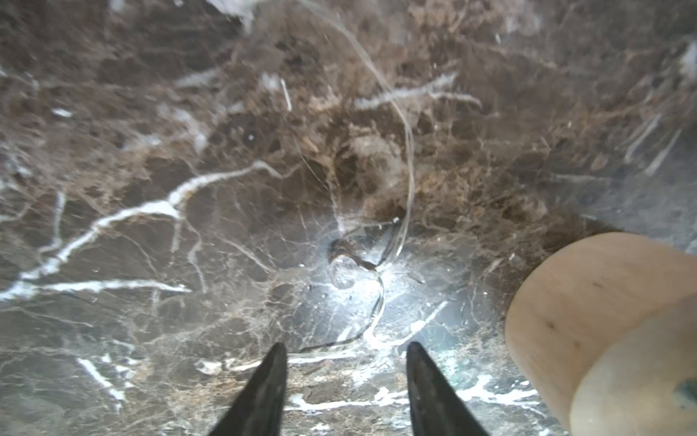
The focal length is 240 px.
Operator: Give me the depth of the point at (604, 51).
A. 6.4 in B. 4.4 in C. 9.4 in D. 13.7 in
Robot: B. 4.4 in
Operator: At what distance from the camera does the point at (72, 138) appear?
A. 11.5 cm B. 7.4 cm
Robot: A. 11.5 cm
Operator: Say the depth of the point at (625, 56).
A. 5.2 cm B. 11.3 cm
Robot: B. 11.3 cm
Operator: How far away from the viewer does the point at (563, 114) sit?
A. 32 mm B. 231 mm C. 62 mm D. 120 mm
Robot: D. 120 mm
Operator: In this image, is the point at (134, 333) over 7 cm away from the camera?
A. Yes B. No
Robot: A. Yes
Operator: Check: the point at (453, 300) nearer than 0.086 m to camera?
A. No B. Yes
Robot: A. No
